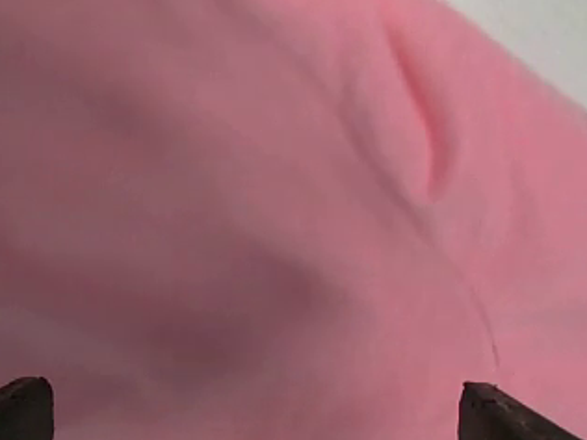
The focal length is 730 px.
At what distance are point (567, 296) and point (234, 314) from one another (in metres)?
0.11

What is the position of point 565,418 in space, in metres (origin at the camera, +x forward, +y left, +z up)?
(0.263, -0.100, -0.073)

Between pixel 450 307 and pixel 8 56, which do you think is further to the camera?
pixel 450 307

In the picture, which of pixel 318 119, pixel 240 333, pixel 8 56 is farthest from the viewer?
pixel 240 333

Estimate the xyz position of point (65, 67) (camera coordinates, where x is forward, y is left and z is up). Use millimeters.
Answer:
(169, 51, 34)

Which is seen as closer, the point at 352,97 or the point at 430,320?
the point at 352,97

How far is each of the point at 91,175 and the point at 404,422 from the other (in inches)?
5.23

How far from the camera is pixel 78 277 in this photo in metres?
0.19

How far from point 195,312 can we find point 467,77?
0.10 m

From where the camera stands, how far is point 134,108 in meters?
0.18

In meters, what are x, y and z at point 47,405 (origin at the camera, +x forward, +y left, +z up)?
(0.147, 0.051, -0.039)

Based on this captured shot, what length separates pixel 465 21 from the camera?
0.623 feet

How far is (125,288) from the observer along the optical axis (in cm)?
19.4

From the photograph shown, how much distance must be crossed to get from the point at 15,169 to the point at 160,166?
34 mm

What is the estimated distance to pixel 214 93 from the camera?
0.18m

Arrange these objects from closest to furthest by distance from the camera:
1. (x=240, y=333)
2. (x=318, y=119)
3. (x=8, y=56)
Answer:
(x=8, y=56), (x=318, y=119), (x=240, y=333)

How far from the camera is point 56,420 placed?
0.674ft

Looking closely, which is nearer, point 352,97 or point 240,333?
point 352,97

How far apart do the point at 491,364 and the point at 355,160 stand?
92mm

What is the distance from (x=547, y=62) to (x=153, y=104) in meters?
0.10

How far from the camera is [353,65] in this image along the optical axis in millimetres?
187

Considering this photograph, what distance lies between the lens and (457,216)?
0.21 meters

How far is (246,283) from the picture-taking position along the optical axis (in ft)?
0.67
